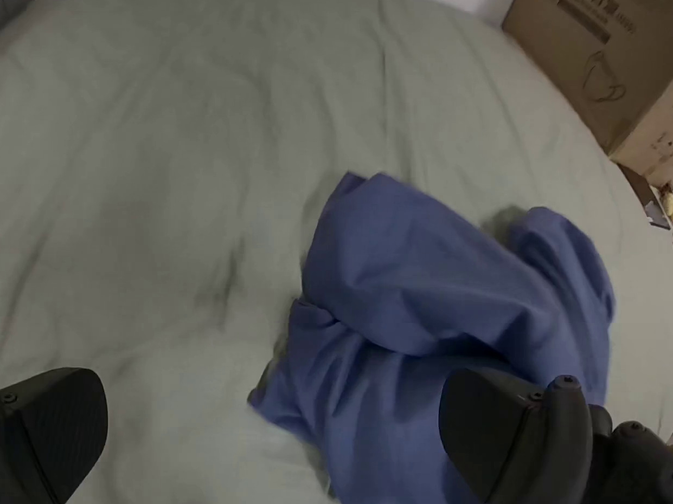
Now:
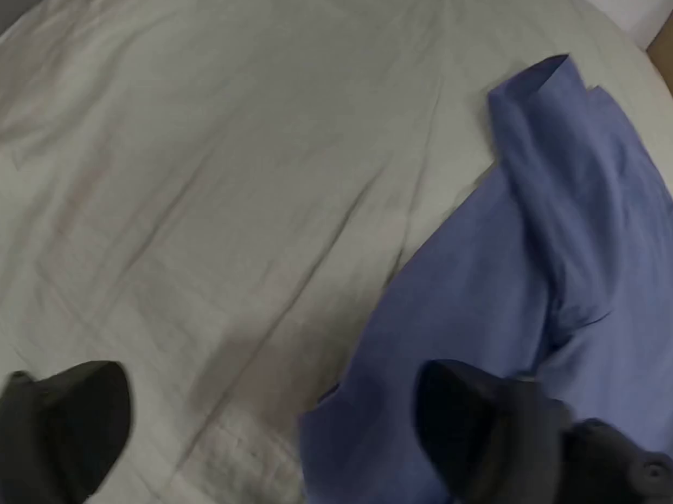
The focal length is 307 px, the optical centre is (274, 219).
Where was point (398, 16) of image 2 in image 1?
[49, 160]
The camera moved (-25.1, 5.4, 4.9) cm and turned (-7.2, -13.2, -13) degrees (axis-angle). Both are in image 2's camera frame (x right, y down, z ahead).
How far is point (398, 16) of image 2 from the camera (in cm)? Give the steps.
Same point in image 1: (49, 160)
Lens distortion: too large to triangulate
Depth by eye ≈ 22.6 cm
